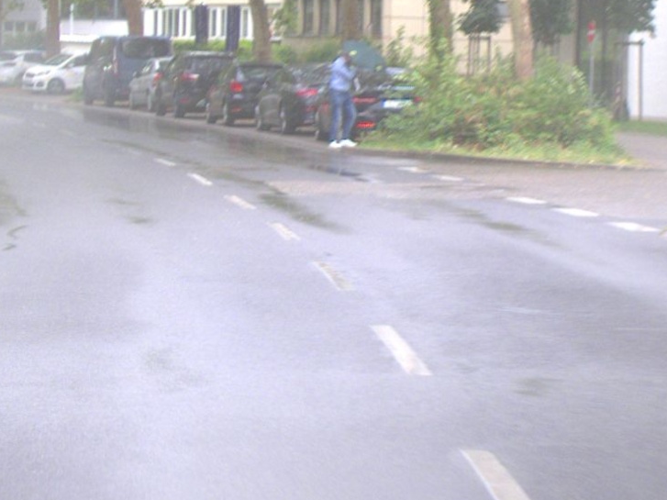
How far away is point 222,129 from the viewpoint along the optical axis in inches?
2980

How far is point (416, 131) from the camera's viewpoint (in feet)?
169

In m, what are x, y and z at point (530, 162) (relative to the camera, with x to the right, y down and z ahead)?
(2.67, -1.17, 42.56)

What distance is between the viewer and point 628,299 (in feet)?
65.4

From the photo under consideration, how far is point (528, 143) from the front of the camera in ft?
158

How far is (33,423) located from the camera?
1315 centimetres

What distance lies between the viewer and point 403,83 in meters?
55.8

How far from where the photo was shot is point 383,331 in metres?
17.6

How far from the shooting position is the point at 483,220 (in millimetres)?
29009

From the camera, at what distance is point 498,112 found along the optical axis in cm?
5010
